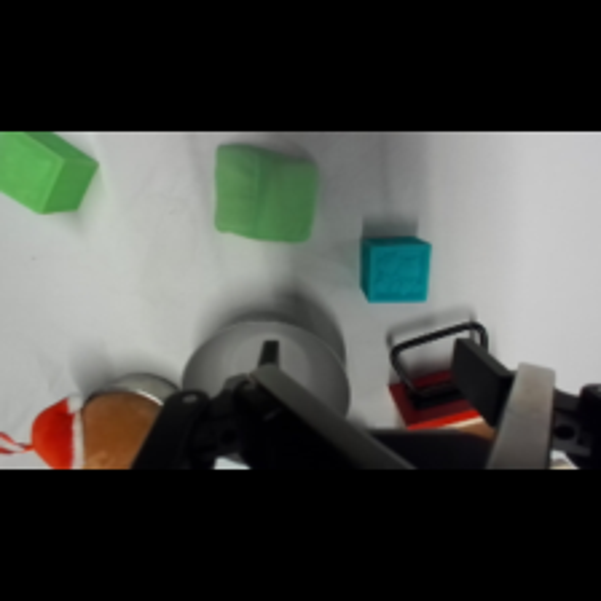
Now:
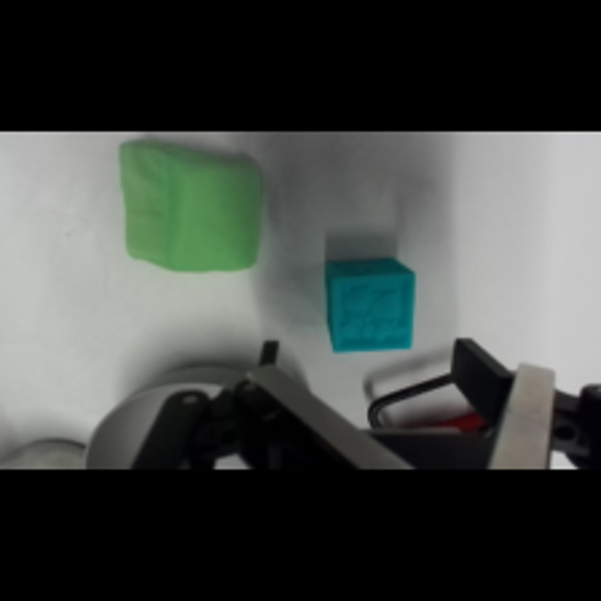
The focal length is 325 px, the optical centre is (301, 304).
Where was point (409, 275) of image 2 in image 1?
[426, 246]
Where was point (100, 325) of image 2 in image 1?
[187, 283]
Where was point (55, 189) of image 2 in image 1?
[164, 178]
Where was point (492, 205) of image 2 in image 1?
[490, 196]
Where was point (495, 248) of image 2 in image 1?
[492, 230]
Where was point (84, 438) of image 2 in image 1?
[167, 374]
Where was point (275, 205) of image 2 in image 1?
[326, 193]
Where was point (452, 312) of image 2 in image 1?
[457, 280]
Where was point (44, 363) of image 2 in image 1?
[142, 311]
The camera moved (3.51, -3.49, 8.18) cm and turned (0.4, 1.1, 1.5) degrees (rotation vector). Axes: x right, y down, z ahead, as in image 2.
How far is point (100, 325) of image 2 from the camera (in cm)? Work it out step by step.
Match in image 1: (187, 283)
Lens distortion: small
Without the rotation = (187, 283) rotated by (-0.4, -1.1, -1.5) degrees = (180, 288)
Parallax in x = 180 - 100 = 80 px
Pixels from centre = 180 - 301 = -121 px
Depth = (focal length * move right - pixels from centre * move ahead) / parallax = (325 * 3.51 - (-121) * 8.18) / 80 = (1140.75 - (-989.78)) / 80 = 2130.53 / 80 = 26.6 cm
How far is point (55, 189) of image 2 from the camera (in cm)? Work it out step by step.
Match in image 1: (164, 178)
Lens distortion: small
Without the rotation = (164, 178) rotated by (-0.4, -1.1, -1.5) degrees = (154, 183)
Parallax in x = 154 - 55 = 99 px
Pixels from centre = 154 - 301 = -147 px
Depth = (focal length * move right - pixels from centre * move ahead) / parallax = (325 * 3.51 - (-147) * 8.18) / 99 = (1140.75 - (-1202.46)) / 99 = 2343.21 / 99 = 23.7 cm
